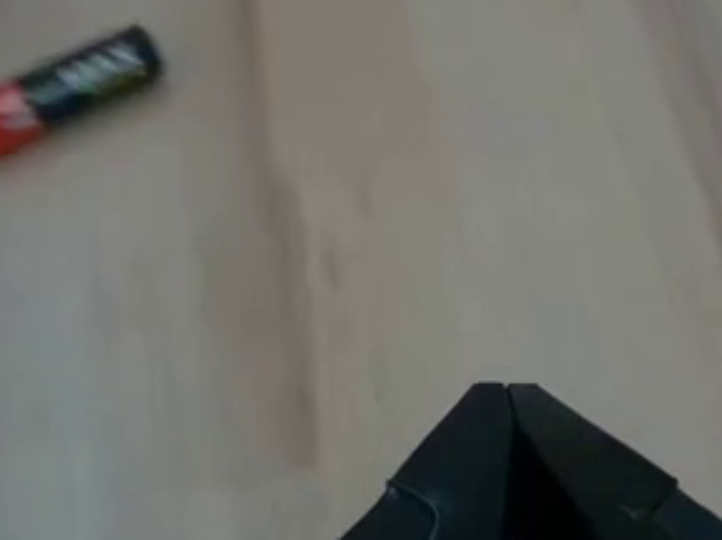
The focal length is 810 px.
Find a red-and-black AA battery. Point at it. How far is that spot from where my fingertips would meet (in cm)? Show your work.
Where the fingertips would meet: at (504, 417), depth ≈ 10.9 cm
Red-and-black AA battery: at (100, 73), depth ≈ 19.6 cm
Forward = object depth − fingertip depth = 19.6 − 10.9 = 8.7 cm
Right of the fingertips ≈ -9.0 cm
Down from the fingertips ≈ -6.9 cm
Total distance = √(forward² + right² + down²) = √(8.7² + (-9.0)² + (-6.9)²) = 14.3 cm
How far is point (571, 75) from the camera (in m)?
0.23
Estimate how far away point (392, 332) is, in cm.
18.9
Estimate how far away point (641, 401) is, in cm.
19.1
